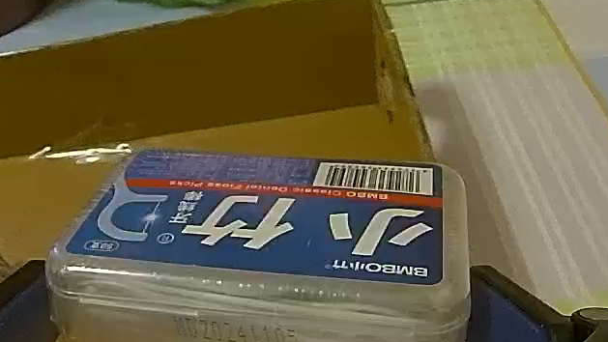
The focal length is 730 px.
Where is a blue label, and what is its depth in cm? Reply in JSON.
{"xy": [263, 265], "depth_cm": 11.6}
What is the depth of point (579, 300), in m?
0.248
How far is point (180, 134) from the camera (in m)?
0.353
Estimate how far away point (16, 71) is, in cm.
32.9
